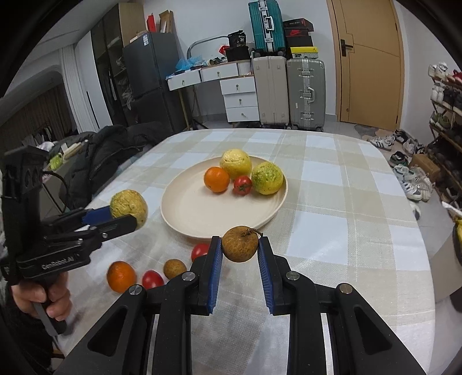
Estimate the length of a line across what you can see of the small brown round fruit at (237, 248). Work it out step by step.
Real span ≈ 2.5 cm
Edge pixels: (232, 261), (246, 226)
Apparent span = √((246 − 232)² + (261 − 226)²) = 38 px
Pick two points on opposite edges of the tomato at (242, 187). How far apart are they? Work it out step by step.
Real span ≈ 3.0 cm
Edge pixels: (242, 175), (242, 195)
Apparent span = 195 − 175 = 20 px
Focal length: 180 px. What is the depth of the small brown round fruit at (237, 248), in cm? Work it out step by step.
Distance from the camera = focal length × real span / apparent span = 180 × 2.5 / 38 = 11.8 cm
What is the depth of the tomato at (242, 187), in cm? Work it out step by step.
Distance from the camera = focal length × real span / apparent span = 180 × 3.0 / 20 = 27.0 cm
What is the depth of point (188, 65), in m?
1.531
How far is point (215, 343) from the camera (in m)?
0.125
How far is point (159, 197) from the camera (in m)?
0.313
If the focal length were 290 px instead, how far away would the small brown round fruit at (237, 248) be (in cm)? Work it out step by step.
Distance from the camera = focal length × real span / apparent span = 290 × 2.5 / 38 = 19.1 cm
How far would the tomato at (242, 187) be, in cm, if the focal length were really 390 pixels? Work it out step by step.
Distance from the camera = focal length × real span / apparent span = 390 × 3.0 / 20 = 58.5 cm
